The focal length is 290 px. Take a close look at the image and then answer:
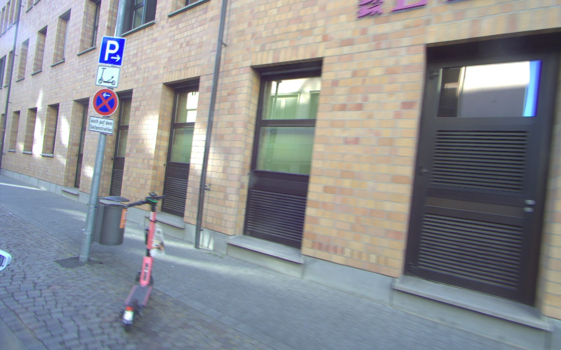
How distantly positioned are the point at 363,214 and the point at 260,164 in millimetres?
2526

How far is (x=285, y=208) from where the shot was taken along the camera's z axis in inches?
209

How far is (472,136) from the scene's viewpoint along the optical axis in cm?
395

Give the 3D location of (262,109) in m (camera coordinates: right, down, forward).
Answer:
(-0.38, -1.41, 5.75)

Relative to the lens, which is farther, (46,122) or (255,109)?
(46,122)

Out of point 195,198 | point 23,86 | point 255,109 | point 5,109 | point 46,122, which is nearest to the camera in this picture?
point 255,109

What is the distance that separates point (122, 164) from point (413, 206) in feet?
27.7

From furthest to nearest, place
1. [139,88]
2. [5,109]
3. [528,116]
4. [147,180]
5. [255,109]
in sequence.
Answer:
[5,109] → [139,88] → [147,180] → [255,109] → [528,116]

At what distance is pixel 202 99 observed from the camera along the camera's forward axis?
626 cm

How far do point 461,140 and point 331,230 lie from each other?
2194mm

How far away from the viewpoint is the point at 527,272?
354cm

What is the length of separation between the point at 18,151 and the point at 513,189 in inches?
791

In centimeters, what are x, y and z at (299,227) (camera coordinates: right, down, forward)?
(31, 77, 516)

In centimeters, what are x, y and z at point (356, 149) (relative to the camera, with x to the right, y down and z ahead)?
(113, -48, 434)

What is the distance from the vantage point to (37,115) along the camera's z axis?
13342 mm

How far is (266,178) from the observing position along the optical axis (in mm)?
5572

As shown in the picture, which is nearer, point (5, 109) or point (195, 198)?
point (195, 198)

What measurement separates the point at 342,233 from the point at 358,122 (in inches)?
64.1

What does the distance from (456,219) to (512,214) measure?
620mm

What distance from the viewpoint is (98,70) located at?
173 inches

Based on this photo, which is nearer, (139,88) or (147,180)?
(147,180)

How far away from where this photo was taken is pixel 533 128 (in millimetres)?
3591

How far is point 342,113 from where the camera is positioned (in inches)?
177
